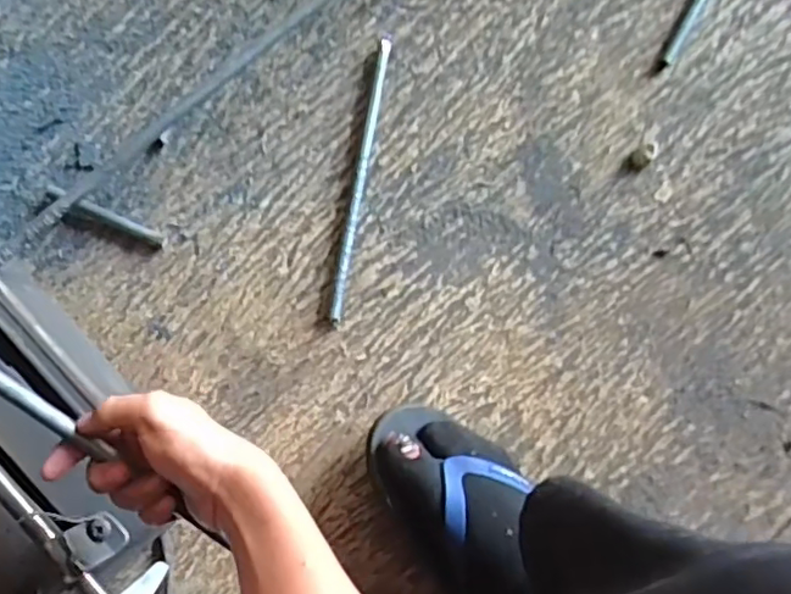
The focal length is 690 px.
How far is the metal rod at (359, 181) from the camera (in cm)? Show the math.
Opposite edges: (386, 37), (332, 327)
Physical span ≈ 26.1 cm
Span in pixels = √((386 - 332)² + (327 - 37)²) = 295 px
Distance = focal length × physical span / span in pixels = 690 × 26.1 / 295 = 61.0 cm
